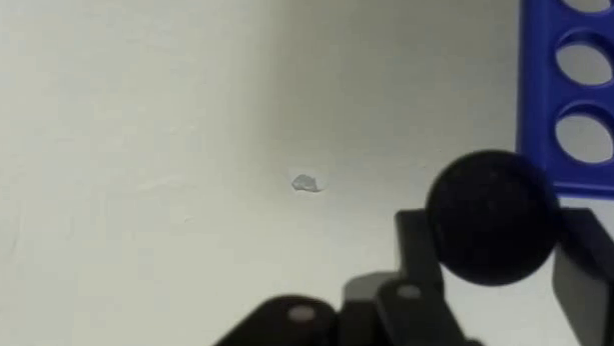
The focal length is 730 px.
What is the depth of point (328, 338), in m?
0.119
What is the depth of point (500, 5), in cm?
39.8
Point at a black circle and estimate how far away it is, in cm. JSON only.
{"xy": [491, 211], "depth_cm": 16.7}
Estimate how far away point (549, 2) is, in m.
0.288
